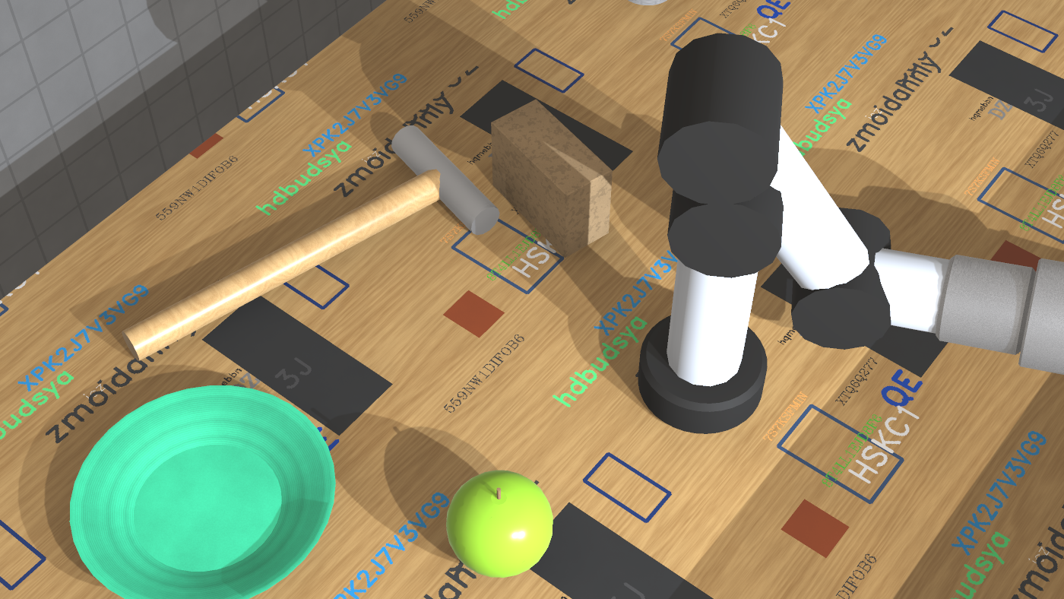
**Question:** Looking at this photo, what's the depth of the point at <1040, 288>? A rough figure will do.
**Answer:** 984 millimeters.

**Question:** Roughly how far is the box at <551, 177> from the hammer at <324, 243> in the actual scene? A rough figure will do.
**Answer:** 177 millimeters.

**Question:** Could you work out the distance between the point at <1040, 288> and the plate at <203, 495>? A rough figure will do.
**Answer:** 570 millimeters.

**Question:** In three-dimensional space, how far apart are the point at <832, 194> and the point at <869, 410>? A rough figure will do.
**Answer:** 206 millimeters.

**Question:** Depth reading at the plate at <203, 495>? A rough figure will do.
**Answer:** 1015 millimeters.

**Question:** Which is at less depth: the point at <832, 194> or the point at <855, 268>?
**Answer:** The point at <855, 268>.

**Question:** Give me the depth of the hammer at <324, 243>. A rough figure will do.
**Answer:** 1131 millimeters.

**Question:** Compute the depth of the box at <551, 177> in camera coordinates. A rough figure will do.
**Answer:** 1107 millimeters.

